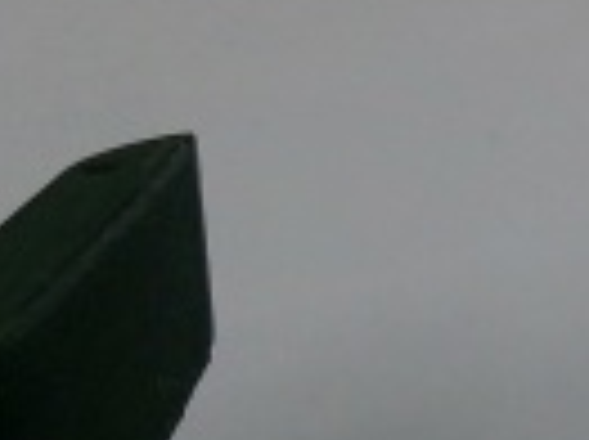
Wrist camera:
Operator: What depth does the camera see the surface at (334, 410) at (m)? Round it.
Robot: around 0.19m
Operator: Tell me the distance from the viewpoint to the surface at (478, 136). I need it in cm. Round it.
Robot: around 23cm
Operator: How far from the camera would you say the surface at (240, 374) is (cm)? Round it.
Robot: around 20cm
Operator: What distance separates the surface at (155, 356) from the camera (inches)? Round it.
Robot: around 4in
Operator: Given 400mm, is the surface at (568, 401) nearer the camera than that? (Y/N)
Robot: Y
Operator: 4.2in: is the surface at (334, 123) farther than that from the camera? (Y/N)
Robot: Y
